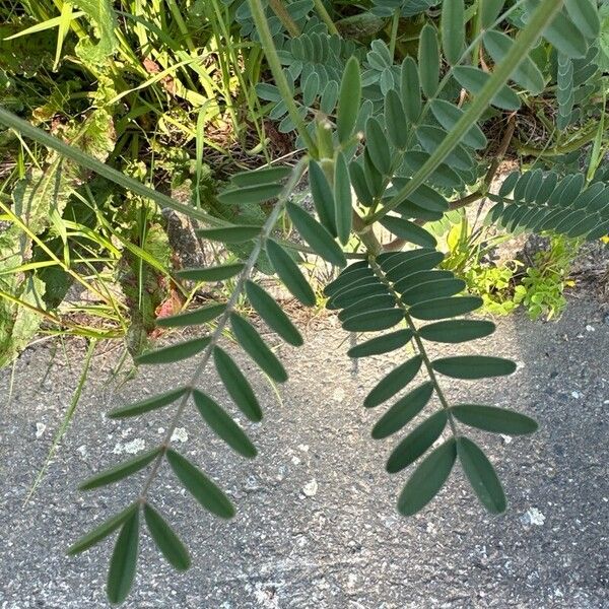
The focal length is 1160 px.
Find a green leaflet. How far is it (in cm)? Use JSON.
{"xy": [124, 560], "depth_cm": 33.7}
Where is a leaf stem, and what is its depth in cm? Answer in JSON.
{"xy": [224, 318], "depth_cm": 36.0}
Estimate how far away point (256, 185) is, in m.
0.372
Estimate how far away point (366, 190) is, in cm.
40.3
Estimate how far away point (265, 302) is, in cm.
36.2
